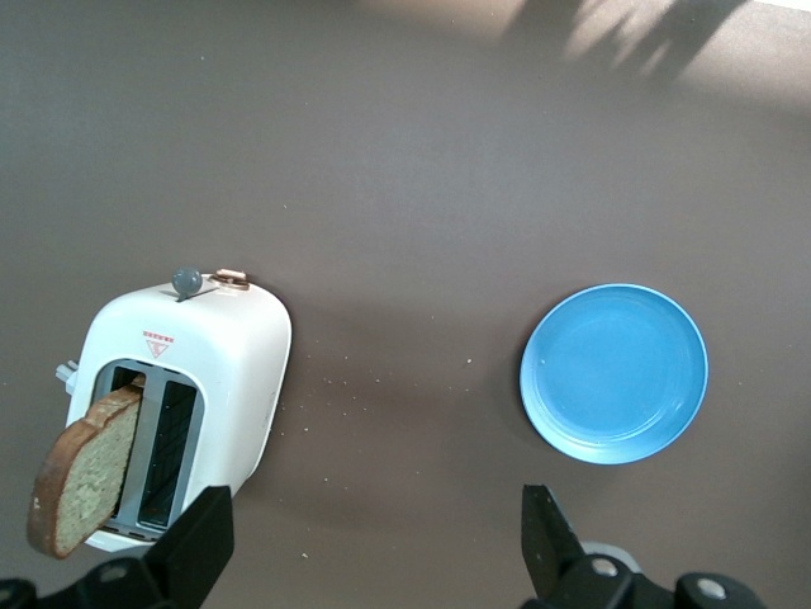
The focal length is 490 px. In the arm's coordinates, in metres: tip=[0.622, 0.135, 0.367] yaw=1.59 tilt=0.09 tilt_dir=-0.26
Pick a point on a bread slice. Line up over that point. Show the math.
Bread slice: pixel (80, 478)
Spot straight below the gripper: (408, 306)
Error right in the image ≈ -0.222 m
Error up in the image ≈ -0.078 m
Image right, in the arm's axes = (cos(yaw), sin(yaw)) = (cos(1.59), sin(1.59)) = (-0.019, 1.000)
Image up, in the arm's axes = (-sin(yaw), cos(yaw)) = (-1.000, -0.019)
Move = error right * image right + error up * image up = -0.222 * (-0.019, 1.000) + (-0.078) * (-1.000, -0.019) = (0.082, -0.221) m
New position = tip + move = (0.622, 0.135) + (0.082, -0.221) = (0.704, -0.086) m
Length of the move = sqrt(0.082^2 + (-0.221)^2) = 0.236 m
Lined up to begin with (within 0.02 m)? 0.236 >= 0.02, so no
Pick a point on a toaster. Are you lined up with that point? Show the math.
Toaster: pixel (207, 336)
Spot straight below the gripper: (408, 306)
Error right in the image ≈ -0.149 m
Error up in the image ≈ 0.008 m (measured in the arm's xy plane; from this camera angle, the point appears below the landing spot)
Image right, in the arm's axes = (cos(yaw), sin(yaw)) = (cos(1.59), sin(1.59)) = (-0.019, 1.000)
Image up, in the arm's axes = (-sin(yaw), cos(yaw)) = (-1.000, -0.019)
Move = error right * image right + error up * image up = -0.149 * (-0.019, 1.000) + 0.008 * (-1.000, -0.019) = (-0.005, -0.149) m
New position = tip + move = (0.622, 0.135) + (-0.005, -0.149) = (0.617, -0.014) m
Length of the move = sqrt((-0.005)^2 + (-0.149)^2) = 0.149 m
Lined up (within 0.02 m)? 0.149 >= 0.02, so no
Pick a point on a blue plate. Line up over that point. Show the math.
Blue plate: pixel (615, 368)
Spot straight below the gripper: (408, 306)
Error right in the image ≈ 0.226 m
Error up in the image ≈ -0.072 m
Image right, in the arm's axes = (cos(yaw), sin(yaw)) = (cos(1.59), sin(1.59)) = (-0.019, 1.000)
Image up, in the arm's axes = (-sin(yaw), cos(yaw)) = (-1.000, -0.019)
Move = error right * image right + error up * image up = 0.226 * (-0.019, 1.000) + (-0.072) * (-1.000, -0.019) = (0.068, 0.227) m
New position = tip + move = (0.622, 0.135) + (0.068, 0.227) = (0.690, 0.362) m
Length of the move = sqrt(0.068^2 + 0.227^2) = 0.237 m
Lined up to begin with (within 0.02 m)? 0.237 >= 0.02, so no
